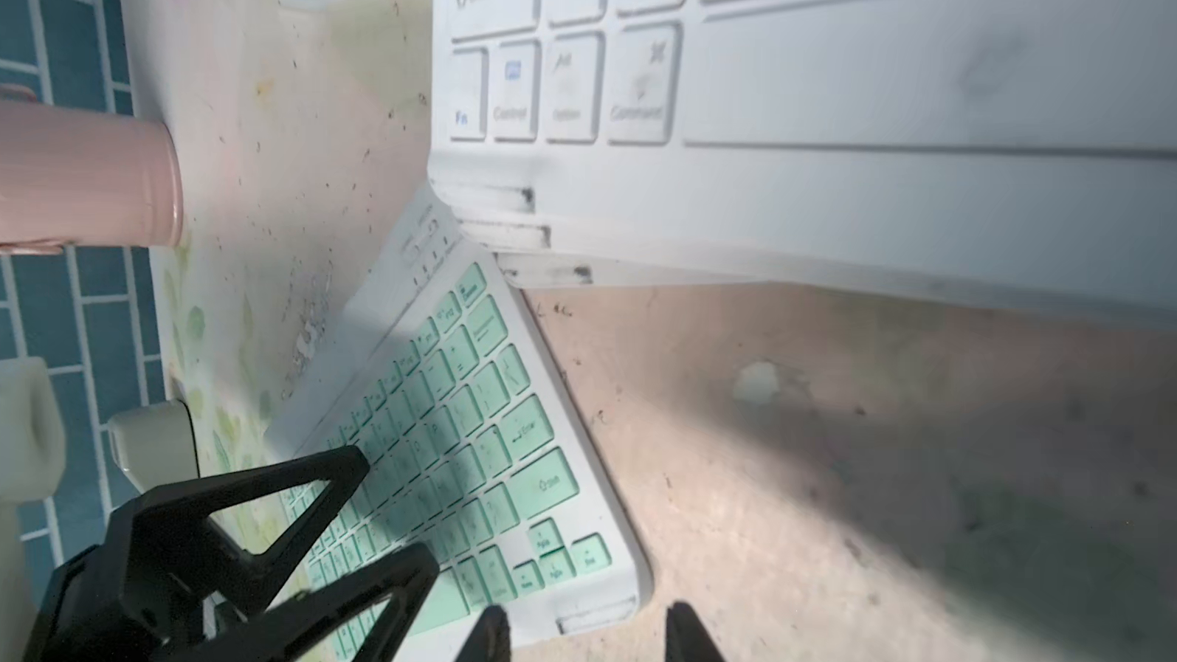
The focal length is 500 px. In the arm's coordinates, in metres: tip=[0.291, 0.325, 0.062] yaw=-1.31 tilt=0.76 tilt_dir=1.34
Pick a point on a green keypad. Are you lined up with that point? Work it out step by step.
Green keypad: pixel (545, 483)
Where the gripper would land, going straight down: (694, 527)
Error right in the picture ≈ -0.051 m
Error up in the picture ≈ -0.001 m
Picture right, in the arm's axes = (cos(yaw), sin(yaw)) = (cos(-1.31), sin(-1.31)) = (0.258, -0.966)
Picture up, in the arm's axes = (-sin(yaw), cos(yaw)) = (0.966, 0.258)
Move = error right × picture right + error up × picture up = -0.051 × (0.258, -0.966) + (-0.001) × (0.966, 0.258) = (-0.014, 0.049) m
Goal = tip + move = (0.291, 0.325) + (-0.014, 0.049) = (0.277, 0.374) m
Length of the move = √((-0.014)² + 0.049²) = 0.051 m
Lined up (within 0.02 m)? 0.051 ≥ 0.02, so no
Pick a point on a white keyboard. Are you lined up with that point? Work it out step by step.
White keyboard: pixel (919, 89)
Where the gripper would land, going straight down: (694, 527)
Error right in the picture ≈ 0.045 m
Error up in the picture ≈ 0.087 m
Picture right, in the arm's axes = (cos(yaw), sin(yaw)) = (cos(-1.31), sin(-1.31)) = (0.258, -0.966)
Picture up, in the arm's axes = (-sin(yaw), cos(yaw)) = (0.966, 0.258)
Move = error right × picture right + error up × picture up = 0.045 × (0.258, -0.966) + 0.087 × (0.966, 0.258) = (0.096, -0.021) m
Goal = tip + move = (0.291, 0.325) + (0.096, -0.021) = (0.387, 0.304) m
Length of the move = √(0.096² + (-0.021)²) = 0.098 m
Lined up (within 0.02 m)? 0.098 ≥ 0.02, so no
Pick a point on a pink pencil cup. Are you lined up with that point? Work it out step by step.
Pink pencil cup: pixel (48, 178)
Where the gripper would land, going straight down: (694, 527)
Error right in the picture ≈ -0.411 m
Error up in the picture ≈ 0.116 m
Picture right, in the arm's axes = (cos(yaw), sin(yaw)) = (cos(-1.31), sin(-1.31)) = (0.258, -0.966)
Picture up, in the arm's axes = (-sin(yaw), cos(yaw)) = (0.966, 0.258)
Move = error right × picture right + error up × picture up = -0.411 × (0.258, -0.966) + 0.116 × (0.966, 0.258) = (0.006, 0.427) m
Goal = tip + move = (0.291, 0.325) + (0.006, 0.427) = (0.297, 0.752) m
Length of the move = √(0.006² + 0.427²) = 0.427 m
Lined up (within 0.02 m)? 0.427 ≥ 0.02, so no
